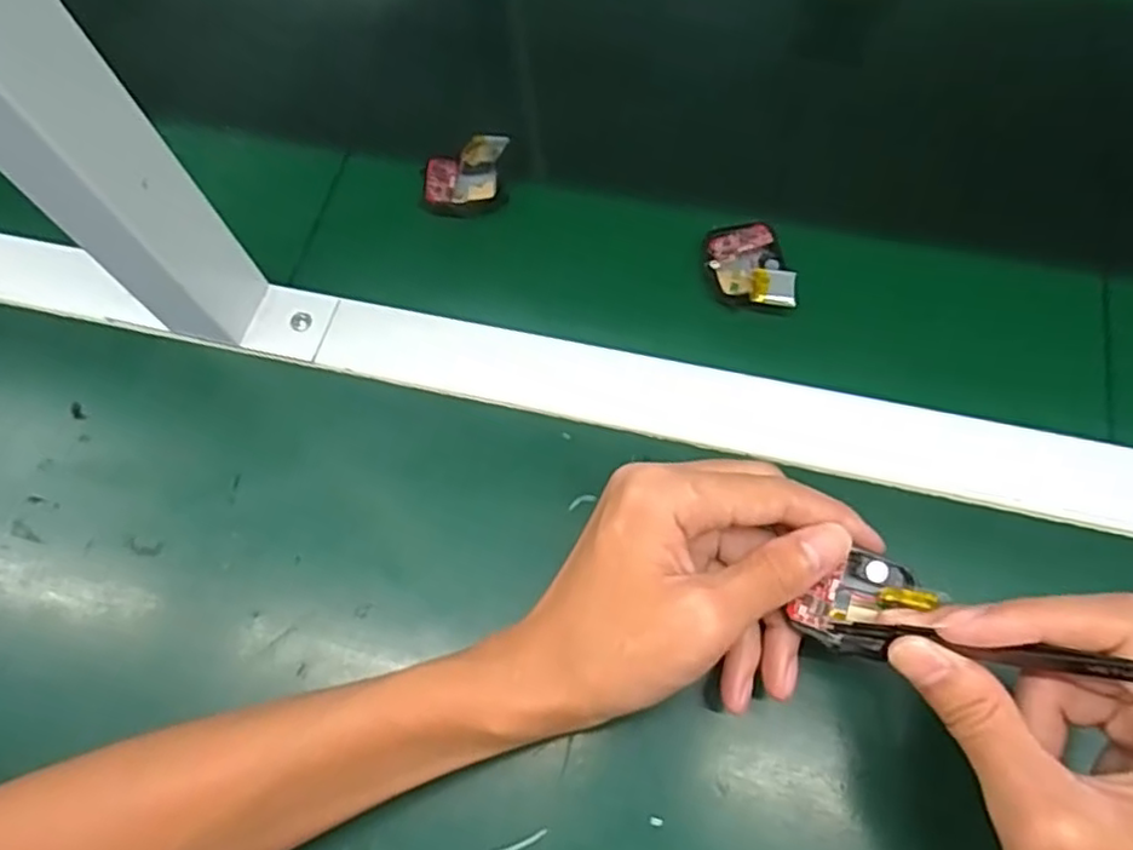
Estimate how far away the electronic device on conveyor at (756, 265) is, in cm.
37.7
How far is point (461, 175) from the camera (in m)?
0.39
